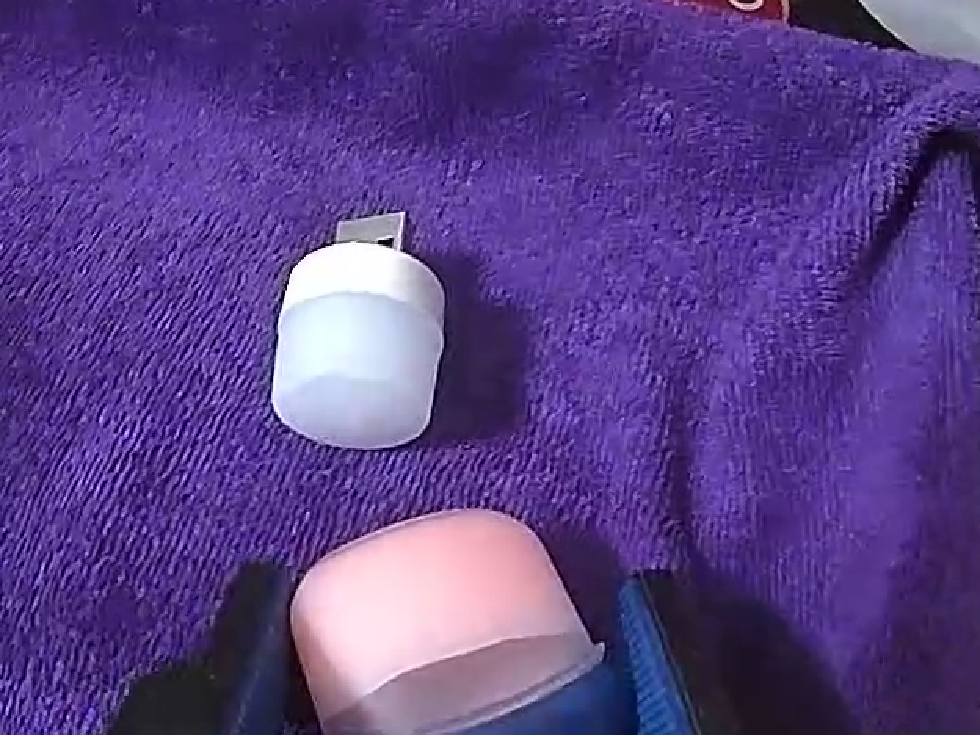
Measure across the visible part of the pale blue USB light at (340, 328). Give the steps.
Physical size: about 2.3 cm
Edge pixels: (276, 324), (446, 337)
Size in pixels = sqrt((446 - 276)^2 + (337 - 324)^2) = 170 px
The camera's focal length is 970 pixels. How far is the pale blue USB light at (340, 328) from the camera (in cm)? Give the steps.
Distance = focal length * physical size / size in pixels = 970 * 2.3 / 170 = 13.1 cm
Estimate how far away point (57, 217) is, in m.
0.161
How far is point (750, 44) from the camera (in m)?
0.138
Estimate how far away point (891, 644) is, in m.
0.099
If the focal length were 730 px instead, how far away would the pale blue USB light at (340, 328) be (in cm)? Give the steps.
Distance = focal length * physical size / size in pixels = 730 * 2.3 / 170 = 9.9 cm
